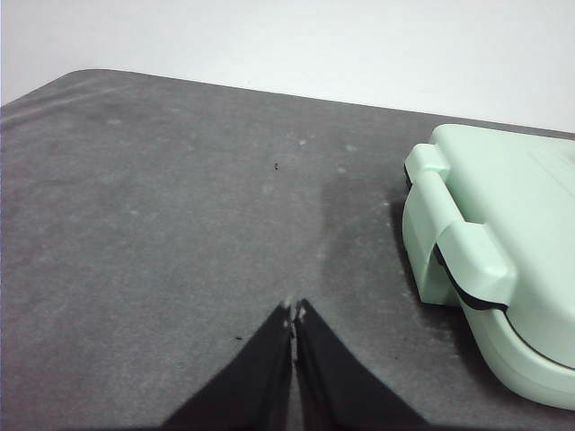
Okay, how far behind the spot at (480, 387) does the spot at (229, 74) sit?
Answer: 425 millimetres
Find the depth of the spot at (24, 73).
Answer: 679 millimetres
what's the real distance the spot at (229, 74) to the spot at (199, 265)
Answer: 457 millimetres
